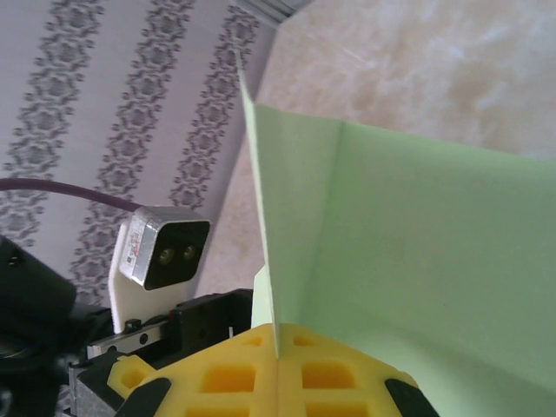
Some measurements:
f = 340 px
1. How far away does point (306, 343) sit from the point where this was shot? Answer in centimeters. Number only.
7.9
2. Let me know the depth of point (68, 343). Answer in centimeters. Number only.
20.6
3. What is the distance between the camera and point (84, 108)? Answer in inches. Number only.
22.6
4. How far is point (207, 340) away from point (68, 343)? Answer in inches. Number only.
3.3
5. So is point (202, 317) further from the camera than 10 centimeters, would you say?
yes
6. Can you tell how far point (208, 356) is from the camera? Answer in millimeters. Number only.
72
